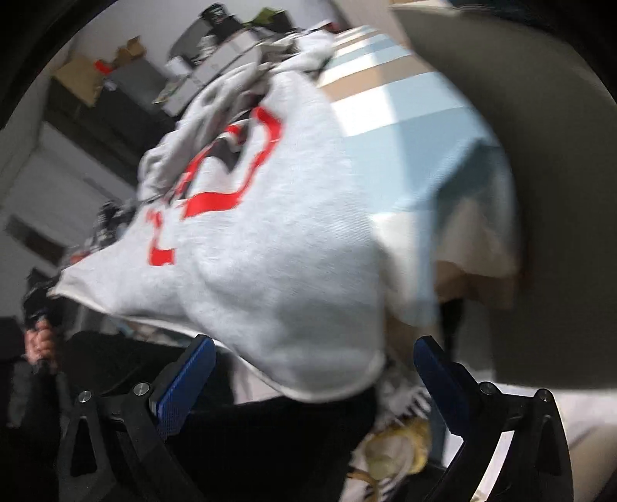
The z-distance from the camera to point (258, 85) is 17.7 centimeters.
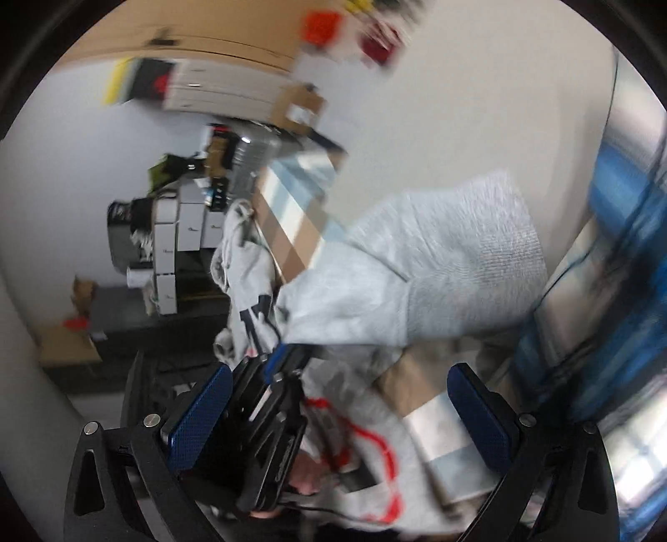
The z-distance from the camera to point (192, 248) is 143.8 centimeters.
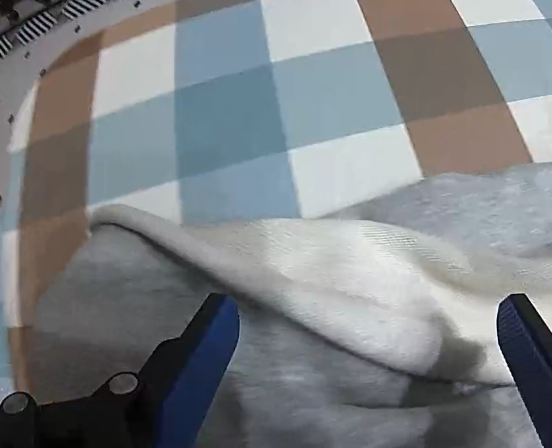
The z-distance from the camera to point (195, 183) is 21.0 centimeters.
